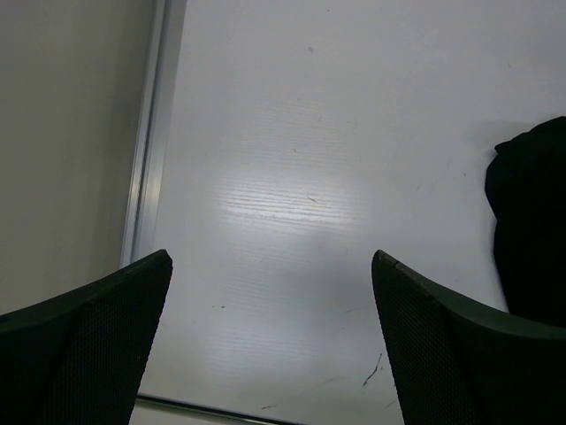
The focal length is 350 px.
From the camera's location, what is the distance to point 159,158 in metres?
0.405

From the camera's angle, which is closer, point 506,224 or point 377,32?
point 506,224

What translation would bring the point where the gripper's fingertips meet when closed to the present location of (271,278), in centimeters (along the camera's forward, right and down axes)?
(23.5, -0.7, 5.2)

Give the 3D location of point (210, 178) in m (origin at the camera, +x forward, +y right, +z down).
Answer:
(0.396, -0.083, -0.043)

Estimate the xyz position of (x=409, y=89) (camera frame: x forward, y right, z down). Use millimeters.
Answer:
(378, 138, -138)

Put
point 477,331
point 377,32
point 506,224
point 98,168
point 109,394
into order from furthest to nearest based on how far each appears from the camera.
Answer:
point 98,168 > point 377,32 > point 506,224 > point 109,394 > point 477,331

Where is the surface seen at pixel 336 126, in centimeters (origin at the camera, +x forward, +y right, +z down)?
(38.5, 5.9, -9.9)

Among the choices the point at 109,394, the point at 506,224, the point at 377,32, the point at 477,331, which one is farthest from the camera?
the point at 377,32

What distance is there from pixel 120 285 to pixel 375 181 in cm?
31.8

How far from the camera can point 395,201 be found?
375mm

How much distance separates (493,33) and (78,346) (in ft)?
1.516

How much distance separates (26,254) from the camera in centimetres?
41.6

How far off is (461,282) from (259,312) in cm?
21.8

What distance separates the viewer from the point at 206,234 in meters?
0.394

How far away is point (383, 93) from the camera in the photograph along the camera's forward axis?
0.381 metres

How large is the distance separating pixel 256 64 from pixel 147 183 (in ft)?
0.614

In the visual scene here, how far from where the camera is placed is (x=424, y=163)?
14.71 inches

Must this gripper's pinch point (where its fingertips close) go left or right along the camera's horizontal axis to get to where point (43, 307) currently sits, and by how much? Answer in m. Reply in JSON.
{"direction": "left", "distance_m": 0.054}

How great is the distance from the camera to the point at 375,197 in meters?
0.377

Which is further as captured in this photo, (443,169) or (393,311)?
(443,169)

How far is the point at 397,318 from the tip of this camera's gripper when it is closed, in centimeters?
5.9

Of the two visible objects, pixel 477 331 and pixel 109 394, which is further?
pixel 109 394

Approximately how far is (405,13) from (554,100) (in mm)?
184

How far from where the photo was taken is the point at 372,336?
1.218ft

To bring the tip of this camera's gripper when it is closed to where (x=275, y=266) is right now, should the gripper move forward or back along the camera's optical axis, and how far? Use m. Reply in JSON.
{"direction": "forward", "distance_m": 0.235}

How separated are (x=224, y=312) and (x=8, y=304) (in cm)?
26.9

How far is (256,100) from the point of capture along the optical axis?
0.395m
